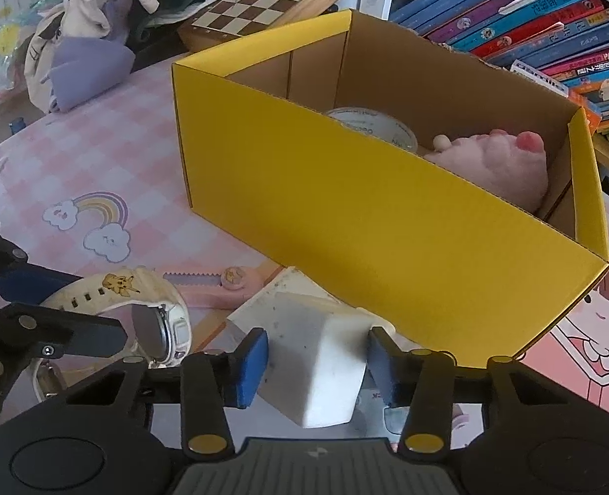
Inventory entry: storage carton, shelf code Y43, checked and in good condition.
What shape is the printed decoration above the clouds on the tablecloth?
A rainbow-like arch
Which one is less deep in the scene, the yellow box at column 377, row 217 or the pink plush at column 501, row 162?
the yellow box
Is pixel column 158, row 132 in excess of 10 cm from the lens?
yep
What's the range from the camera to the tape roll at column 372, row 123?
31 cm
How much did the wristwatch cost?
The photo doesn't show what the watch cost, so I can't tell.
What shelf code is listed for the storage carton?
Y43
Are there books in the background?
Yes, there are books in the top right corner.
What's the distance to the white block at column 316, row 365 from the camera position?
13 cm
